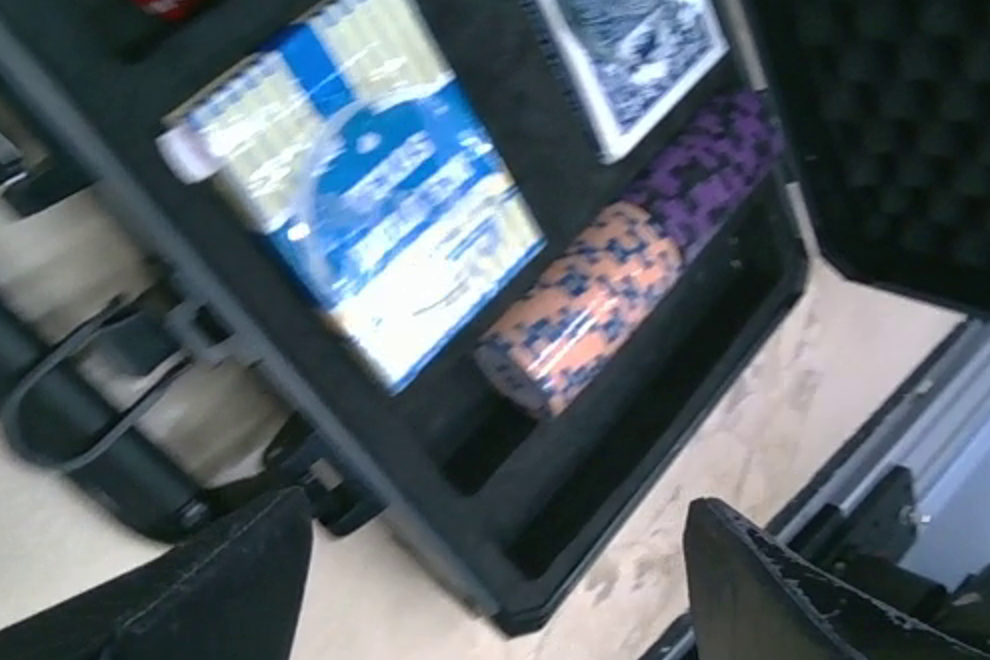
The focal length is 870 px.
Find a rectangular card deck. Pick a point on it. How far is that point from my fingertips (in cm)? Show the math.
Where the fingertips would meet: at (496, 509), depth ≈ 14.8 cm
Rectangular card deck: at (337, 137), depth ≈ 21.0 cm
Forward = object depth - fingertip depth = 21.0 - 14.8 = 6.2 cm
Right of the fingertips ≈ -4.2 cm
Down from the fingertips ≈ -8.0 cm
Total distance = √(forward² + right² + down²) = √(6.2² + (-4.2)² + (-8.0)²) = 11.0 cm
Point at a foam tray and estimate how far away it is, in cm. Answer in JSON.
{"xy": [507, 487], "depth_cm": 29.8}
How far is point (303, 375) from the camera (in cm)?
23.0
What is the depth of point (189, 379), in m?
0.262
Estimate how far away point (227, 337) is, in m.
0.217
